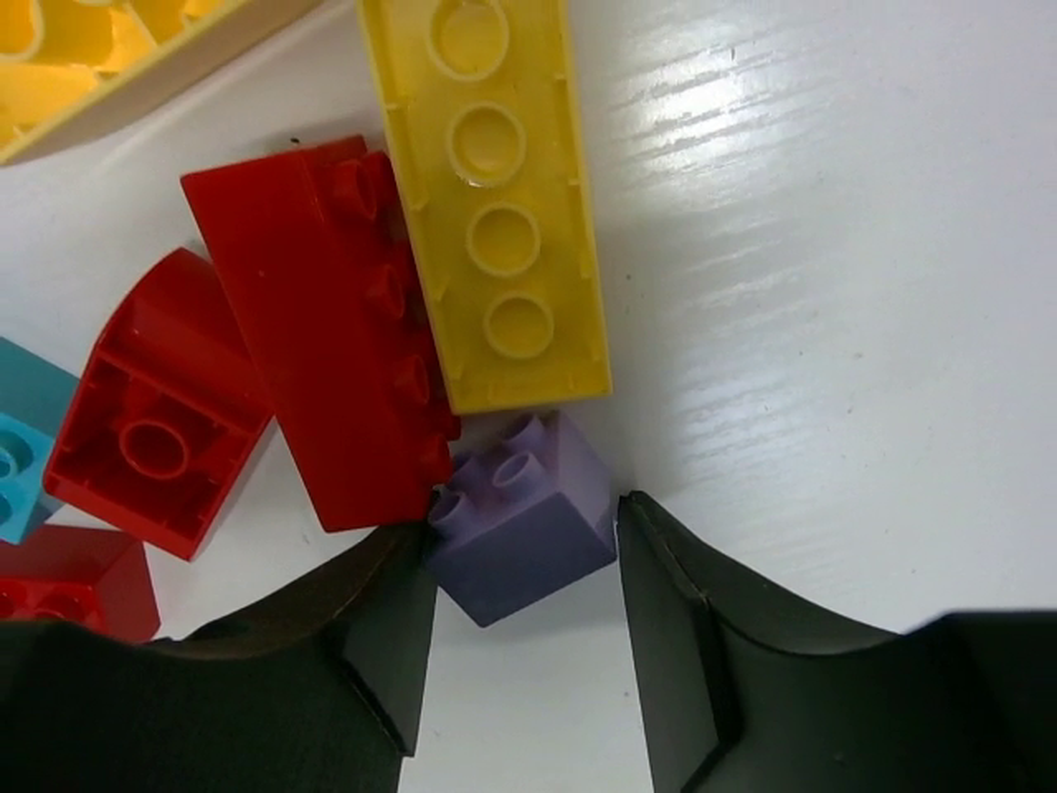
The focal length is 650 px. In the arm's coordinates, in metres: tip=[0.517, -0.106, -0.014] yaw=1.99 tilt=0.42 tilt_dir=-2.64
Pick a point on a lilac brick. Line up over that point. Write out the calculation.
Lilac brick: pixel (521, 496)
Spot straight below the gripper: (528, 499)
Error right in the picture ~ 0.000 m
Error up in the picture ~ 0.017 m
Picture right, in the arm's axes = (cos(yaw), sin(yaw)) = (cos(1.99), sin(1.99)) = (-0.407, 0.913)
Picture up, in the arm's axes = (-sin(yaw), cos(yaw)) = (-0.913, -0.407)
Move = error right * picture right + error up * picture up = 0.000 * (-0.407, 0.913) + 0.017 * (-0.913, -0.407) = (-0.016, -0.007) m
New position = tip + move = (0.517, -0.106) + (-0.016, -0.007) = (0.501, -0.113) m
Length of the move = sqrt((-0.016)**2 + (-0.007)**2) = 0.017 m
Lined up to begin with (within 0.02 m)? 0.017 < 0.02, so yes
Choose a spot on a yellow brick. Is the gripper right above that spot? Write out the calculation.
Yellow brick: pixel (488, 199)
Spot straight below the gripper: (528, 499)
Error right in the picture ~ -0.006 m
Error up in the picture ~ 0.068 m
Picture right, in the arm's axes = (cos(yaw), sin(yaw)) = (cos(1.99), sin(1.99)) = (-0.407, 0.913)
Picture up, in the arm's axes = (-sin(yaw), cos(yaw)) = (-0.913, -0.407)
Move = error right * picture right + error up * picture up = -0.006 * (-0.407, 0.913) + 0.068 * (-0.913, -0.407) = (-0.060, -0.033) m
New position = tip + move = (0.517, -0.106) + (-0.060, -0.033) = (0.457, -0.139) m
Length of the move = sqrt((-0.060)**2 + (-0.033)**2) = 0.068 m
Lined up (within 0.02 m)? 0.068 >= 0.02, so no
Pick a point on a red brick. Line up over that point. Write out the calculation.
Red brick: pixel (331, 331)
Spot straight below the gripper: (528, 499)
Error right in the picture ~ -0.029 m
Error up in the picture ~ 0.050 m
Picture right, in the arm's axes = (cos(yaw), sin(yaw)) = (cos(1.99), sin(1.99)) = (-0.407, 0.913)
Picture up, in the arm's axes = (-sin(yaw), cos(yaw)) = (-0.913, -0.407)
Move = error right * picture right + error up * picture up = -0.029 * (-0.407, 0.913) + 0.050 * (-0.913, -0.407) = (-0.034, -0.047) m
New position = tip + move = (0.517, -0.106) + (-0.034, -0.047) = (0.483, -0.153) m
Length of the move = sqrt((-0.034)**2 + (-0.047)**2) = 0.058 m
Lined up to begin with (within 0.02 m)? 0.058 >= 0.02, so no
